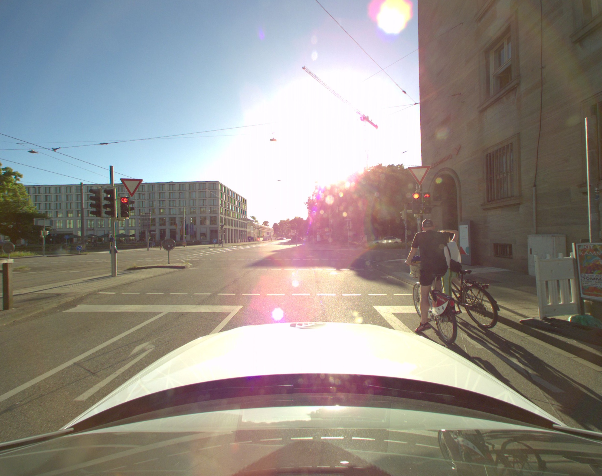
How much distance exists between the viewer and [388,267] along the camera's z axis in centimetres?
1126

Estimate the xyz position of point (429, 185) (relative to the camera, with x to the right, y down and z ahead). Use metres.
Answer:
(7.50, -3.03, 13.56)

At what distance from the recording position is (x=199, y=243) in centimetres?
7481

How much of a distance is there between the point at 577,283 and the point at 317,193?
160 ft

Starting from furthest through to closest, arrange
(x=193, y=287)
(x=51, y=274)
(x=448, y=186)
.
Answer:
(x=448, y=186) → (x=51, y=274) → (x=193, y=287)

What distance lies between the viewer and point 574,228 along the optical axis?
627 cm

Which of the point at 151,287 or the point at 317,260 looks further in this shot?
the point at 317,260

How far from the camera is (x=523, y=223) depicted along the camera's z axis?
25.5 ft

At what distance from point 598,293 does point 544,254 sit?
835 millimetres

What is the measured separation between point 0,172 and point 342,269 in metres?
63.1

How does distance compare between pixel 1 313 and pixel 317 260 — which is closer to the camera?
pixel 1 313

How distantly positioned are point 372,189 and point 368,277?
41134 mm

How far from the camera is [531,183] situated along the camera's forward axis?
7.47 m

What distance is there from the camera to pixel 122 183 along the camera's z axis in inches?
358

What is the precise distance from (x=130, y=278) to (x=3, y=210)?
4820 cm

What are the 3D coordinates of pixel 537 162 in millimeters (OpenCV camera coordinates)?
(7461, -2357, 7236)

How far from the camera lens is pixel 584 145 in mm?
3610

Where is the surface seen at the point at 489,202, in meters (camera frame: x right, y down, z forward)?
(7.39, -1.34, 9.05)

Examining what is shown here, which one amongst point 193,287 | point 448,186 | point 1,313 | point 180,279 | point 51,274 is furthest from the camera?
point 448,186

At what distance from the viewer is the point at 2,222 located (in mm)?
35648

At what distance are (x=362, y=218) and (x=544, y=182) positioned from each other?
40.8m

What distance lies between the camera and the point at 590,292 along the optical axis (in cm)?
352
